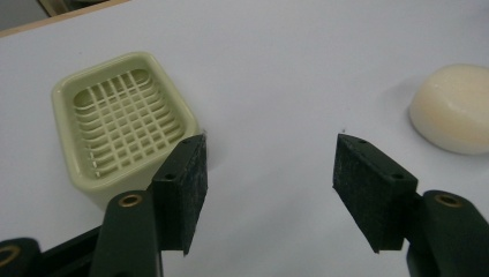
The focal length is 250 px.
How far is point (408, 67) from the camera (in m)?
0.236
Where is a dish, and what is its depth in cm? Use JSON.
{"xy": [123, 121], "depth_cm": 19.5}
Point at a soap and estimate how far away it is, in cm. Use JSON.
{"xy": [456, 109], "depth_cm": 17.0}
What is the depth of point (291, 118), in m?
0.207
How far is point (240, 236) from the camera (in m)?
0.154
